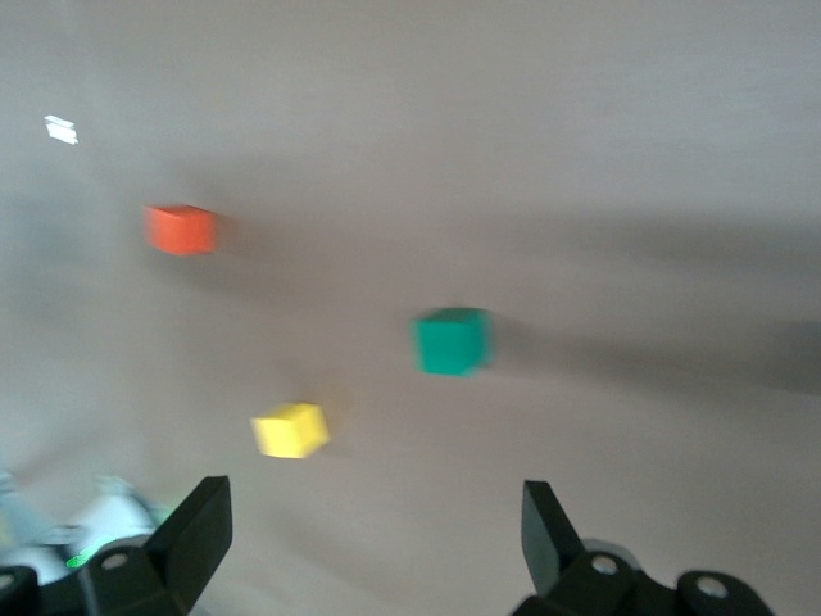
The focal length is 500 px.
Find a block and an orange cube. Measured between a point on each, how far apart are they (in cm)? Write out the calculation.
Block: pixel (291, 430), depth ≈ 57.5 cm
Orange cube: pixel (177, 230), depth ≈ 58.7 cm
Gap across the image ≈ 27.3 cm
Depth gap = 58.7 - 57.5 = 1.2 cm
Total distance = √(gap across the image² + depth gap²) = √(27.3² + 1.2²) = 27.3 cm
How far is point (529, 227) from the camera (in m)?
0.413
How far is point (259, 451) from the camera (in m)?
0.683
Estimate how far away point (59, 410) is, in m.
0.996
